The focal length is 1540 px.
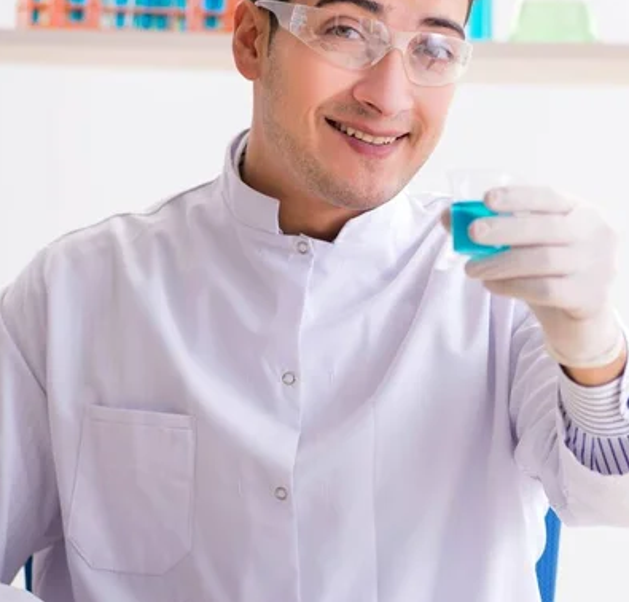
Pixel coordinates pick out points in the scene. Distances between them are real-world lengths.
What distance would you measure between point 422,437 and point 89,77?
147cm

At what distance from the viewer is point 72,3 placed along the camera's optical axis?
100 inches

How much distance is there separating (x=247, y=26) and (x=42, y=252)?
0.40m

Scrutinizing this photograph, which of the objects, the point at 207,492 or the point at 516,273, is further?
the point at 207,492

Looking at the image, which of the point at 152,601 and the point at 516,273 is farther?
the point at 152,601

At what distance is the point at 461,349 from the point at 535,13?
0.87 meters

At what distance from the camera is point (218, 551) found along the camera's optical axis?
1.82 m

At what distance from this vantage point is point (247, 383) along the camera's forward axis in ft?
6.17

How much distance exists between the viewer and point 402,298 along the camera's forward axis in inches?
76.8

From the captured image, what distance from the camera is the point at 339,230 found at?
199 cm

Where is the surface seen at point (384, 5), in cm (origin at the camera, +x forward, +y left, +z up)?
(182, -8, 35)

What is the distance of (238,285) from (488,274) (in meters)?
0.56

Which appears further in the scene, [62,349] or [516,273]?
[62,349]

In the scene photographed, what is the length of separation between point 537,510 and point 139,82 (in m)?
1.48

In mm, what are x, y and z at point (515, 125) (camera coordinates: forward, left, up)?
(3059, -398, 349)

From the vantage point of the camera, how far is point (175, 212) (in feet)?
6.78

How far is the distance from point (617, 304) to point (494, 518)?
1.27m

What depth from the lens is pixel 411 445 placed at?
185 cm

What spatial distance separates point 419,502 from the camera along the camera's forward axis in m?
1.84

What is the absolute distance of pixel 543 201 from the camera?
139cm

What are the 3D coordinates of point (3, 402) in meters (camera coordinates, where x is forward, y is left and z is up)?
(1.88, 0.38, -0.12)
